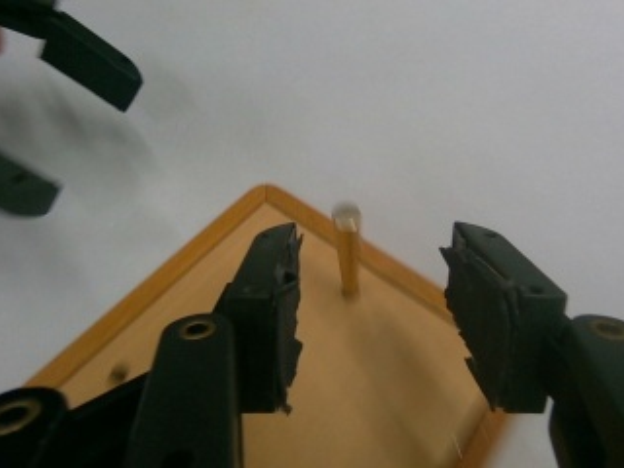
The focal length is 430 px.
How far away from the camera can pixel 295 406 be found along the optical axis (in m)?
0.145

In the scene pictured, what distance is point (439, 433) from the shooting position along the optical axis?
5.39 inches

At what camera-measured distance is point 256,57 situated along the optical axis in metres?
0.255

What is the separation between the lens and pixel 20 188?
14.0cm

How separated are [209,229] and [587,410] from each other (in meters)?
0.156

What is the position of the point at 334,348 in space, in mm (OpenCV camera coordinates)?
(9, 42, 155)

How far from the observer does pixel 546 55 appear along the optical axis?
0.817 feet

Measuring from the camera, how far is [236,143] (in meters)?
0.216

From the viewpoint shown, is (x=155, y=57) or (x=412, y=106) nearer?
(x=412, y=106)

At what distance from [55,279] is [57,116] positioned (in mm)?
101

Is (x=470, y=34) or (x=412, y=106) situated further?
(x=470, y=34)

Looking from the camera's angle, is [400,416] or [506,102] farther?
[506,102]

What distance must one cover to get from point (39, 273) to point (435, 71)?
8.80 inches

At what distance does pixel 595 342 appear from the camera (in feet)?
0.202

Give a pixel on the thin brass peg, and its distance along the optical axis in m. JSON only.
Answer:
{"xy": [350, 256], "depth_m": 0.148}

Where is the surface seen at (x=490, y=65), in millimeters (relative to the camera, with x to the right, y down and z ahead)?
(106, -100, 244)

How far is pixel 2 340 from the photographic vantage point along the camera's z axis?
163 mm

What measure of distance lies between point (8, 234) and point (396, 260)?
0.166 meters
